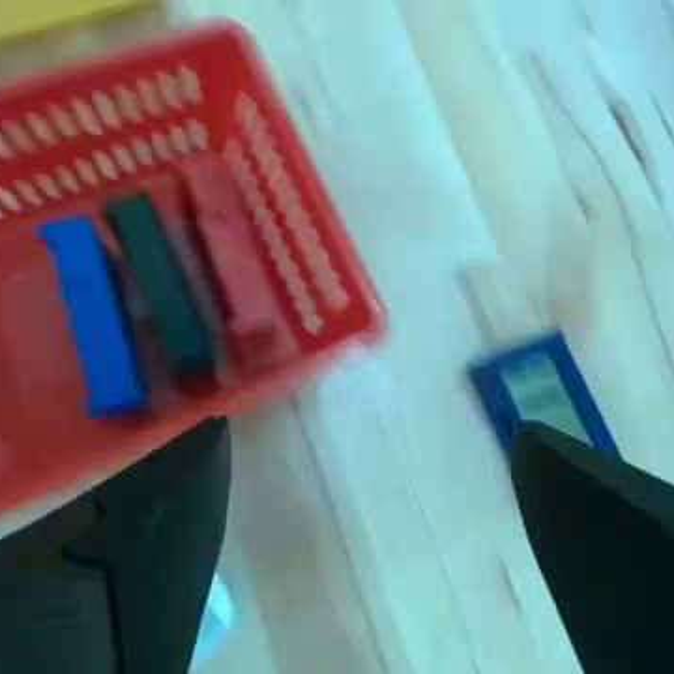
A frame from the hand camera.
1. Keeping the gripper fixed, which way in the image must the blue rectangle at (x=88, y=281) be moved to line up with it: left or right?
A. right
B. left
A
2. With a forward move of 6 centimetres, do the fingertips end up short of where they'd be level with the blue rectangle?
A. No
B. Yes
B
